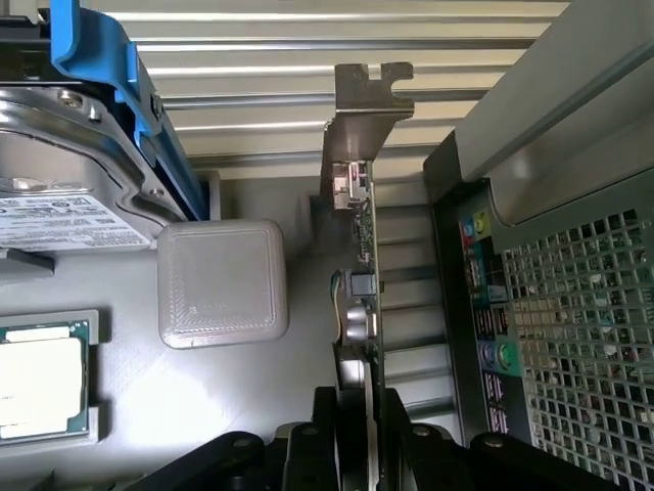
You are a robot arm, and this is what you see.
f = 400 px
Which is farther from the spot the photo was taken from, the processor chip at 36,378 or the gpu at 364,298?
the processor chip

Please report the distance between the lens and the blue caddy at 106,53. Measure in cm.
around 8.5 centimetres

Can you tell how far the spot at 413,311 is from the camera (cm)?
around 24.4 centimetres

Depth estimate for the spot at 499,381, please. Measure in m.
around 0.208 metres

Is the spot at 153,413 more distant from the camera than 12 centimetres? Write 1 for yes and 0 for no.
1

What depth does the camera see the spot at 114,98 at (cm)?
around 9.2 centimetres

